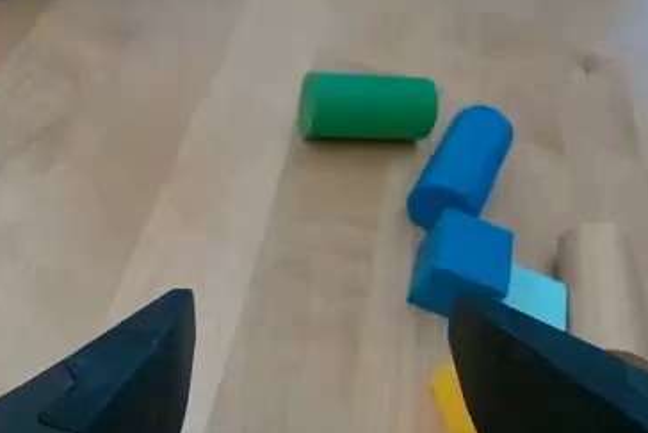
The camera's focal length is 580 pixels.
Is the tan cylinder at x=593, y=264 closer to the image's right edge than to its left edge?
yes
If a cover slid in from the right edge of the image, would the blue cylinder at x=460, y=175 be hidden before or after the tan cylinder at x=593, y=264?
after
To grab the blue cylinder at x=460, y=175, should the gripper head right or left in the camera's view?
right
